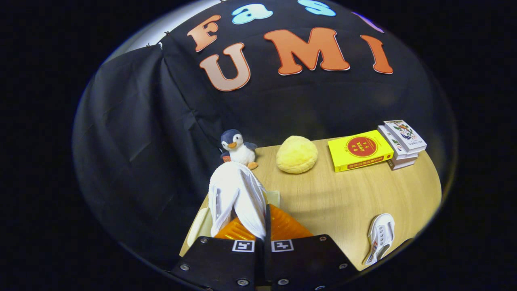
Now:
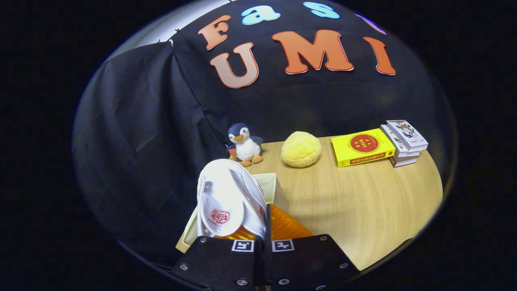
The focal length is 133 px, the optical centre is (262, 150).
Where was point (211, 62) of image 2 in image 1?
[201, 65]
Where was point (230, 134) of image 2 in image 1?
[223, 141]
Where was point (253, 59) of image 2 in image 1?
[245, 60]
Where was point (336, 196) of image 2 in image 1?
[334, 202]
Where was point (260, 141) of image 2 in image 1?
[254, 147]
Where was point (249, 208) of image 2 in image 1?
moved
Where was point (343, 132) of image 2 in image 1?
[341, 134]
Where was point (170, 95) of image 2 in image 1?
[161, 101]
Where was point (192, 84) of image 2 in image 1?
[182, 88]
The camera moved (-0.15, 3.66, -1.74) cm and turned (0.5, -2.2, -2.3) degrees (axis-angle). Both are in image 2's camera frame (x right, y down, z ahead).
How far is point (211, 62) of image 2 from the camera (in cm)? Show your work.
In image 1: (201, 65)
Lens distortion: too large to triangulate
Depth ≈ 59.8 cm
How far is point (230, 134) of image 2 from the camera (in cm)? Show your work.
In image 1: (223, 141)
Lens distortion: small
With the camera's turn undone = (223, 141) rotated by (-0.5, 2.2, 2.3) degrees = (229, 141)
Disparity in y = 141 − 134 = 7 px, too small to triangulate
Depth ≈ 56.0 cm
